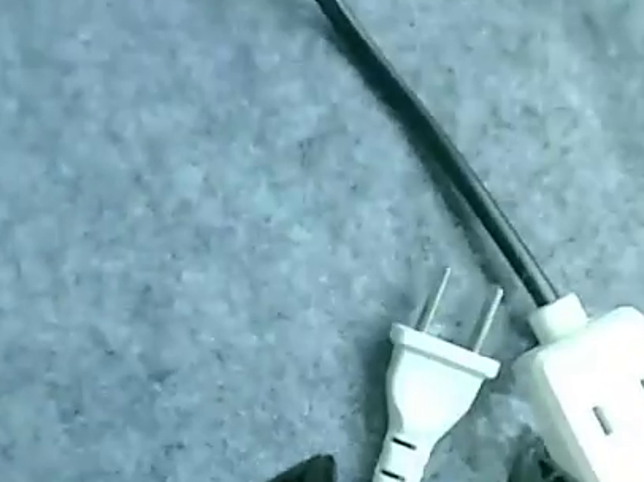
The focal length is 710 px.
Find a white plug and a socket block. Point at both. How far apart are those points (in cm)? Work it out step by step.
White plug: pixel (430, 382), depth ≈ 15.1 cm
Socket block: pixel (632, 427), depth ≈ 14.4 cm
Gap across the image ≈ 4.1 cm
Depth gap = 15.1 - 14.4 = 0.7 cm
Total distance = sqrt(gap across the image^2 + depth gap^2) = sqrt(4.1^2 + 0.7^2) = 4.2 cm
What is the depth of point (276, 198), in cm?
15.6
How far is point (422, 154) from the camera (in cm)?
16.1
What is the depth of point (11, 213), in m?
0.148
